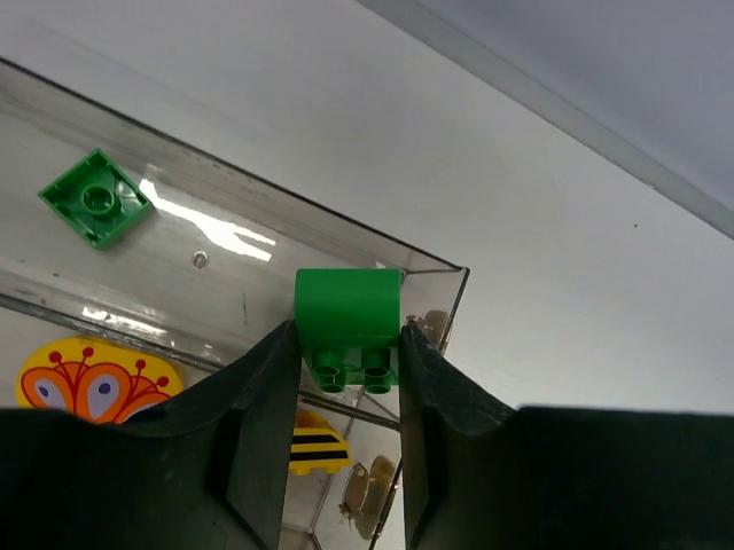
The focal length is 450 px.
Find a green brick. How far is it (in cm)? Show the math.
Pixel: (95, 197)
Endpoints: (70, 224), (125, 174)
Size in pixels = √((125 − 70)² + (224 − 174)²) = 74 px
Actual size ≈ 3.1 cm
Distance = focal length × actual size / size in pixels = 450 × 3.1 / 74 = 18.9 cm
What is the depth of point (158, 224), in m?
0.221
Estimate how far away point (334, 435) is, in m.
0.217
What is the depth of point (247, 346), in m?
0.235
